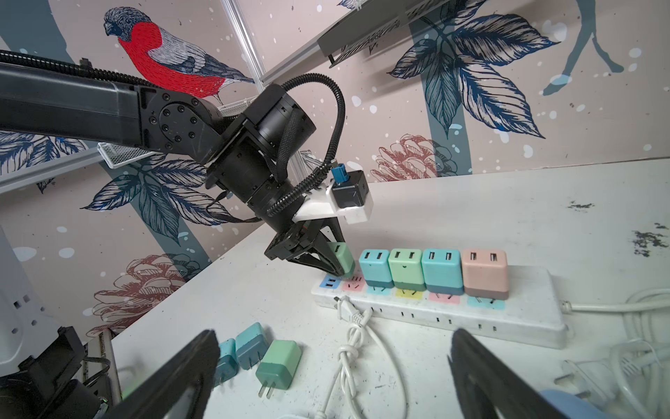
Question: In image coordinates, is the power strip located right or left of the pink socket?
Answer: right

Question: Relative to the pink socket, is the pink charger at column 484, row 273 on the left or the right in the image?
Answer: right

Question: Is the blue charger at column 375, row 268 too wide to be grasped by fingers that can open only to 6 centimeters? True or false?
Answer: false

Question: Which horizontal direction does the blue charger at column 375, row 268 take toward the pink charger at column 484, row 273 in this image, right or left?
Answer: right

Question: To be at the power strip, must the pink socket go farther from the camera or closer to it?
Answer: closer

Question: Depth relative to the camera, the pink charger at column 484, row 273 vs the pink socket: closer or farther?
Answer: closer

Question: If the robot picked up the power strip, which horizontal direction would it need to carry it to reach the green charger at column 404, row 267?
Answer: left

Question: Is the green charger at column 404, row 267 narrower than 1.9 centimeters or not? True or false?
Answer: false

